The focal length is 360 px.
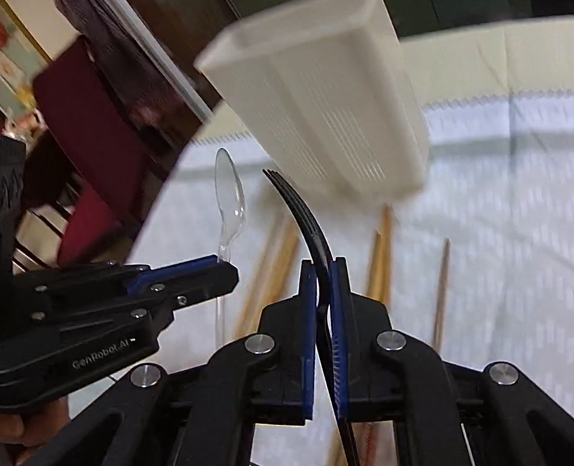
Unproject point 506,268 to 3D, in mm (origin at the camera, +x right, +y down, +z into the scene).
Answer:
(145, 28, 210)

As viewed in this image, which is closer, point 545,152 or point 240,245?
point 545,152

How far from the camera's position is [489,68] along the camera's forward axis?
310mm

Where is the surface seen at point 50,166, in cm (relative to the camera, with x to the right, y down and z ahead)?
(-132.8, -32.3, 168.7)

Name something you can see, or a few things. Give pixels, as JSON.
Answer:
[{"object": "black plastic fork", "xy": [302, 221]}]

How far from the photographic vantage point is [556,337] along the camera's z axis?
0.169 m

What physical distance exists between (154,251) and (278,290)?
0.204 m

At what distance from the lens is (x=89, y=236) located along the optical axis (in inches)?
47.86

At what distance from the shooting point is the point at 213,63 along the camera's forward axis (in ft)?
0.781

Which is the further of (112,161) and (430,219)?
(112,161)

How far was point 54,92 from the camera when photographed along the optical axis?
0.883m

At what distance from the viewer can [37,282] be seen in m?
0.167

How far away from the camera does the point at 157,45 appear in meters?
0.950

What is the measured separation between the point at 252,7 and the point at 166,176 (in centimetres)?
90.1

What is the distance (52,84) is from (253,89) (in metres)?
0.992

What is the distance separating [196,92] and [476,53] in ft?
3.179

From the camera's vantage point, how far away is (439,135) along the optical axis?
0.987ft

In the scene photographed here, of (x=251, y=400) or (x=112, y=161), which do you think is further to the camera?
(x=112, y=161)
